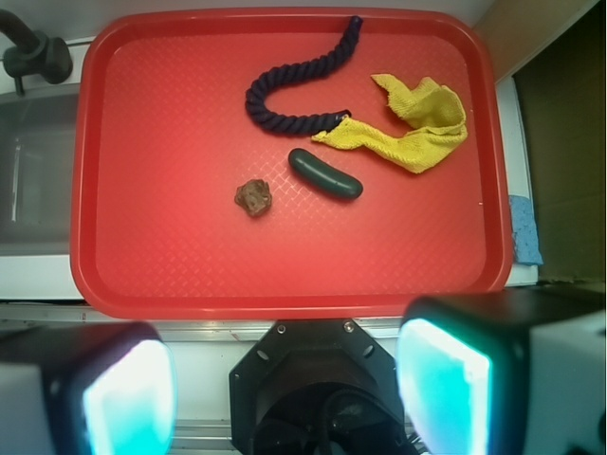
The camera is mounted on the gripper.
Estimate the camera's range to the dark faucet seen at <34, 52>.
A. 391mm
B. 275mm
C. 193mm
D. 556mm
B
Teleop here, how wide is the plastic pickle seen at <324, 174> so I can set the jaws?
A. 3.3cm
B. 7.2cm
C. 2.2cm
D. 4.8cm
C
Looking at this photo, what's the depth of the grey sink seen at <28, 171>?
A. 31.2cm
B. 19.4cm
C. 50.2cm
A
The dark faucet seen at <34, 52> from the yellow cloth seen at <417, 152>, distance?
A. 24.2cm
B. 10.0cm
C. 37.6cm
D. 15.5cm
C
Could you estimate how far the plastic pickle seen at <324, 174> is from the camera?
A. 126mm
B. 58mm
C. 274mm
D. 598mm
C
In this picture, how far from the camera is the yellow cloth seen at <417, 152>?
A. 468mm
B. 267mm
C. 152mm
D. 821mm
B
